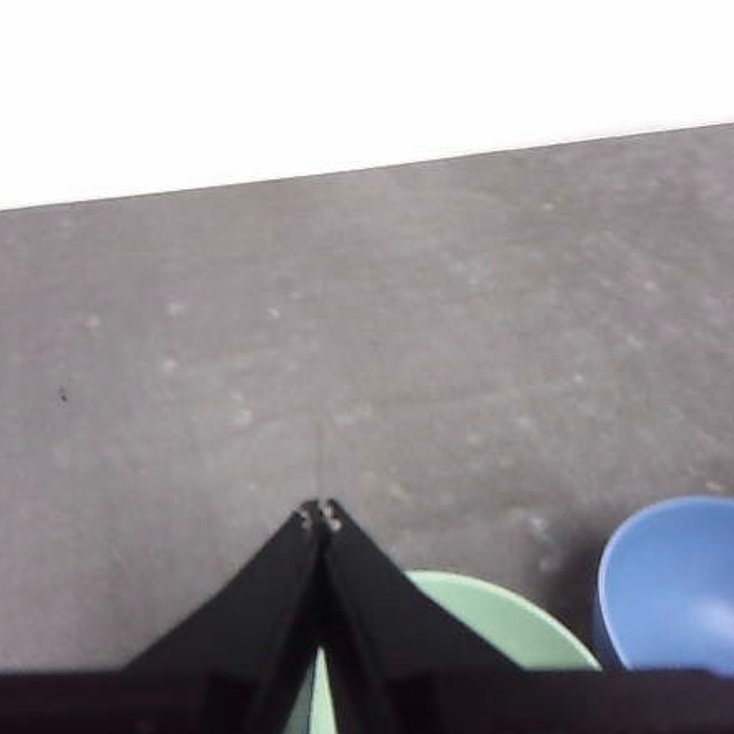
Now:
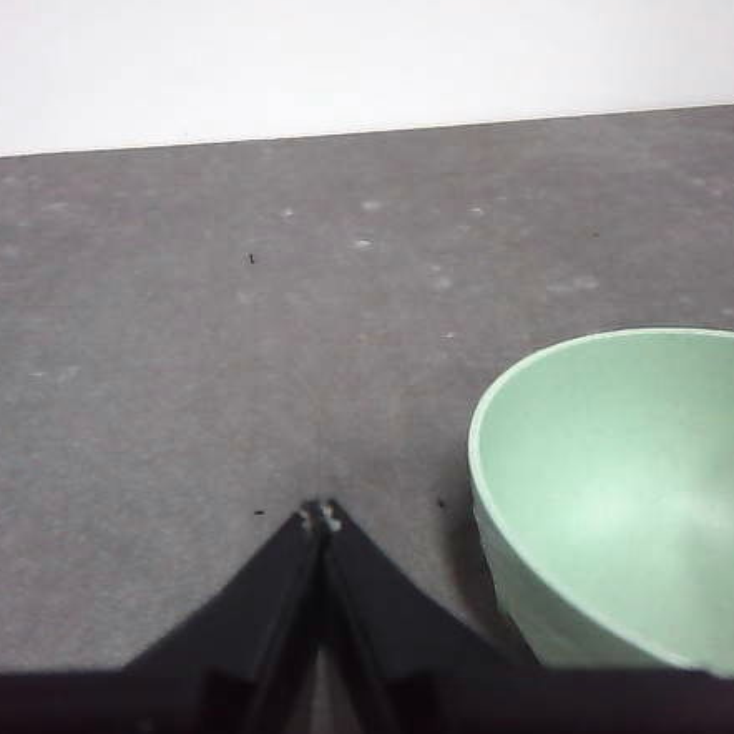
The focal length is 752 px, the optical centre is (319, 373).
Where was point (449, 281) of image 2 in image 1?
[250, 414]
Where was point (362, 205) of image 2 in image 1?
[168, 307]
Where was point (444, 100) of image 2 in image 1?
[239, 158]
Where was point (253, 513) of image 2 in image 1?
out of view
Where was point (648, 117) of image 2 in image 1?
[423, 171]
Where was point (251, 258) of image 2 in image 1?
[63, 393]
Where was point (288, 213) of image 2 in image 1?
[95, 322]
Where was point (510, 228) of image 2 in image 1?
[302, 338]
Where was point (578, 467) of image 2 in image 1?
hidden
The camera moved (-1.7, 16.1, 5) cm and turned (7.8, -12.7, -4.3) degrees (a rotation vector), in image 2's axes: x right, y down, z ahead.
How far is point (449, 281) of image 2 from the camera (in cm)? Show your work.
In image 1: (250, 414)
Lens distortion: small
Without the rotation = (250, 414) rotated by (-7.8, 12.7, 4.3) degrees = (411, 520)
Parallax in y = 520 - 281 = 239 px
Pixels from centre = 520 - 373 = 147 px
Depth = (focal length · move down - pixels from centre · move ahead) / parallax = (752 · 16.1 - 147 · 5) / 239 = (12107.2 - 735) / 239 = 11372.2 / 239 = 47.6 cm
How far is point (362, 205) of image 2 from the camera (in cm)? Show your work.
In image 1: (168, 307)
Lens distortion: small
Without the rotation = (168, 307) rotated by (-7.8, 12.7, 4.3) degrees = (338, 405)
Parallax in y = 405 - 205 = 200 px
Pixels from centre = 405 - 373 = 32 px
Depth = (focal length · move down - pixels from centre · move ahead) / parallax = (752 · 16.1 - 32 · 5) / 200 = (12107.2 - 160) / 200 = 11947.2 / 200 = 59.7 cm
